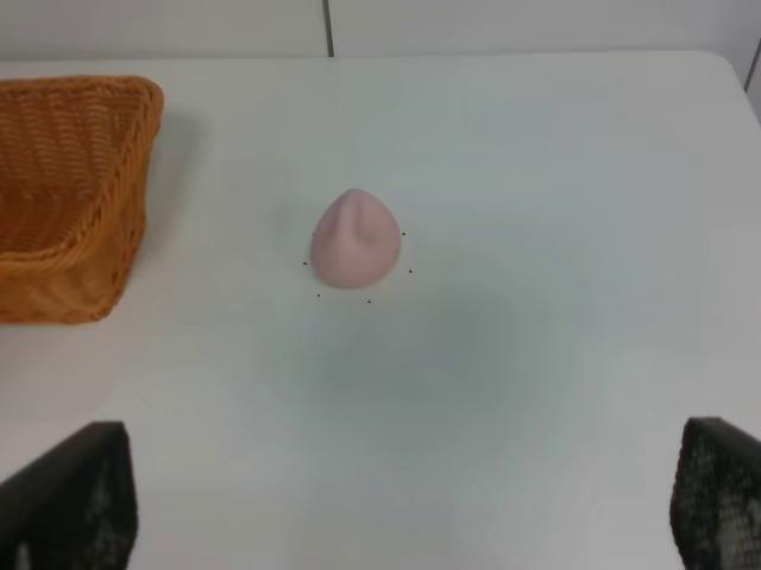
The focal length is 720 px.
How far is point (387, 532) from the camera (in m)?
0.379
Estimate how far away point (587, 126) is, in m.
0.615
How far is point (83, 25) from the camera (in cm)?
70.9
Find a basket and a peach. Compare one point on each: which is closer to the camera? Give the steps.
Basket: at (65, 196), depth ≈ 56.4 cm
Peach: at (354, 238), depth ≈ 47.6 cm
Compare the depths: 47.6 < 56.4
Closer to the camera: peach
